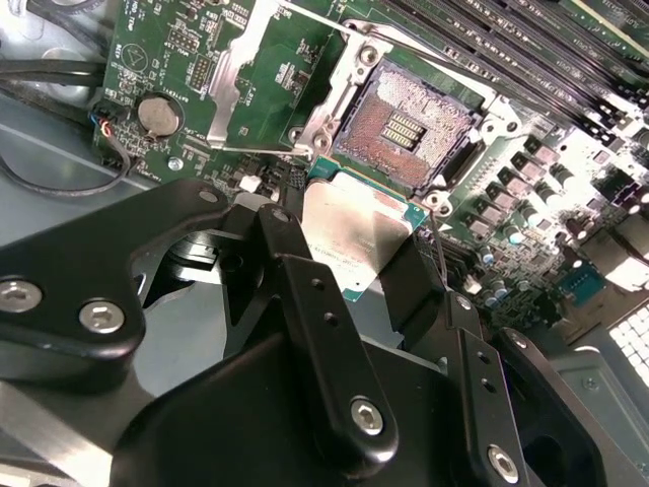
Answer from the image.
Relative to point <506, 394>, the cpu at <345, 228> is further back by 0.059 m.
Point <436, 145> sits 0.207 m from the camera.
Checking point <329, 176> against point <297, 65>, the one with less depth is point <329, 176>.
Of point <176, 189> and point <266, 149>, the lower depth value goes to point <176, 189>.
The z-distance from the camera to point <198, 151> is 0.216 m.
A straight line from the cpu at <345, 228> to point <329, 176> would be 0.020 m long.
